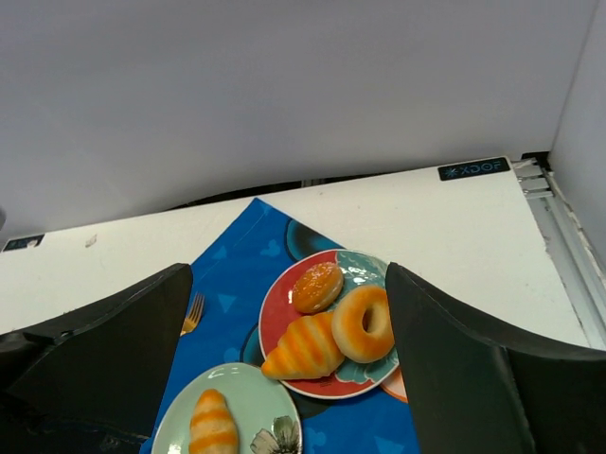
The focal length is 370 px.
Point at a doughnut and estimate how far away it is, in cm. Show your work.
Pixel: (363, 333)
Edge pixels: (355, 288), (367, 362)
Size in pixels = sqrt((367 - 355)**2 + (362 - 288)**2) = 75 px
Actual size ~ 8.7 cm
Depth = focal length * actual size / size in pixels = 370 * 8.7 / 75 = 42.9 cm
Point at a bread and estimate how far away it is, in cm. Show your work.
Pixel: (306, 354)
Edge pixels: (266, 359), (334, 341)
Size in pixels = sqrt((334 - 266)**2 + (359 - 341)**2) = 70 px
Actual size ~ 8.9 cm
Depth = focal length * actual size / size in pixels = 370 * 8.9 / 70 = 47.0 cm
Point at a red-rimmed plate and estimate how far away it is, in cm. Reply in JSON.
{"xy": [354, 378], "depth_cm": 45.3}
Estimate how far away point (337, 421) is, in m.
0.44
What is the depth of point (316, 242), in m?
0.61
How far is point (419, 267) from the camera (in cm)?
53.7
